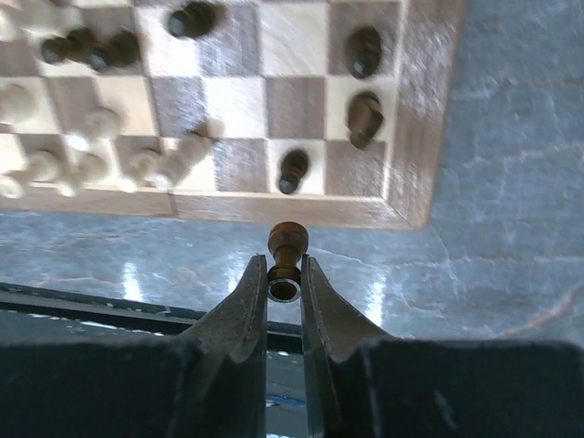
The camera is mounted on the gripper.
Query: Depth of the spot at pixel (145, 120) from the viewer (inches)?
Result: Approximately 8.1 in
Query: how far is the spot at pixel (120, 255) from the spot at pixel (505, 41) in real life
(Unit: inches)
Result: Approximately 10.9 in
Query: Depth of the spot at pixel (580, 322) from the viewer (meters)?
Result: Approximately 0.260 m
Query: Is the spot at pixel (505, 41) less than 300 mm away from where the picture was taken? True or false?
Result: True
